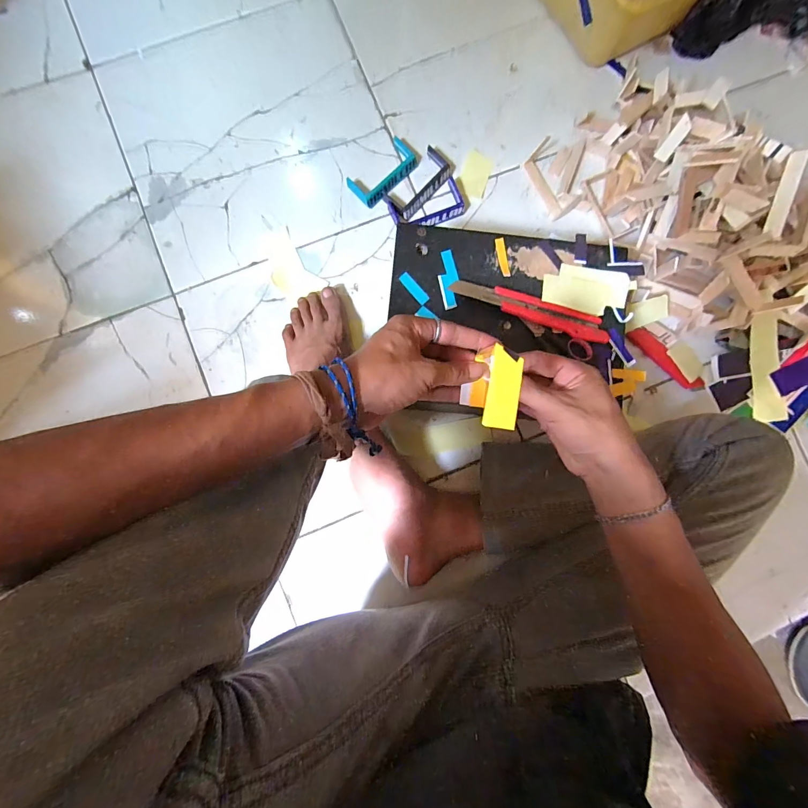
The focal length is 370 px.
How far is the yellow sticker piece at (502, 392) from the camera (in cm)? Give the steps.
Endpoints: (502, 346), (494, 429)
Physical span ≈ 5.2 cm
Apparent span = √((502 - 494)² + (429 - 346)²) = 83 px
Distance from the camera = focal length × physical span / apparent span = 370 × 5.2 / 83 = 23.2 cm
